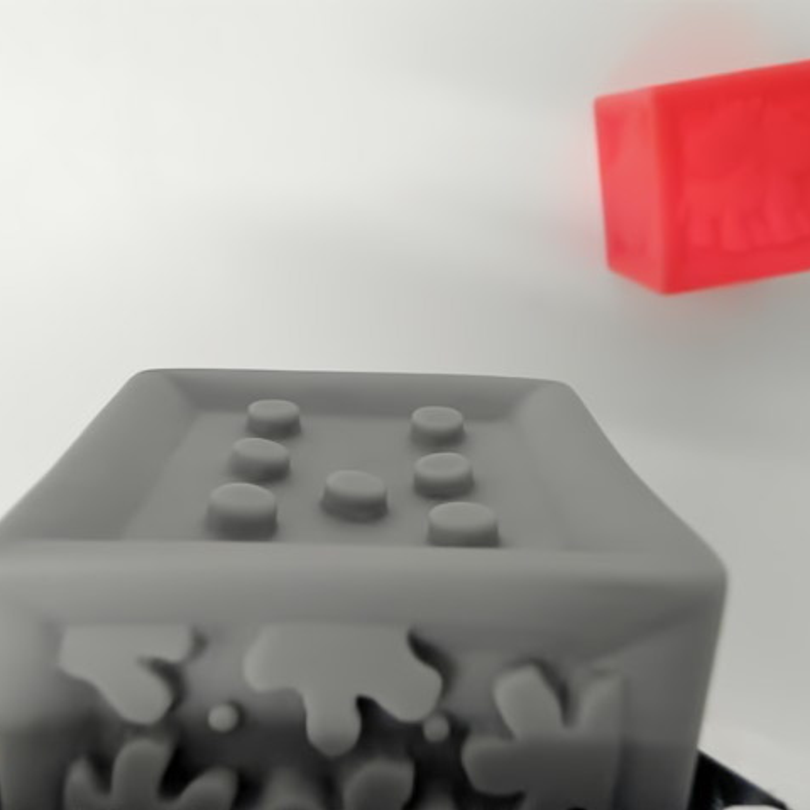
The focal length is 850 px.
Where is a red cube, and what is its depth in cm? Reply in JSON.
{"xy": [729, 173], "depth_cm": 22.8}
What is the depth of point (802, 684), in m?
0.331
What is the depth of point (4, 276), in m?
0.288
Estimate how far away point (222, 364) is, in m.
0.296
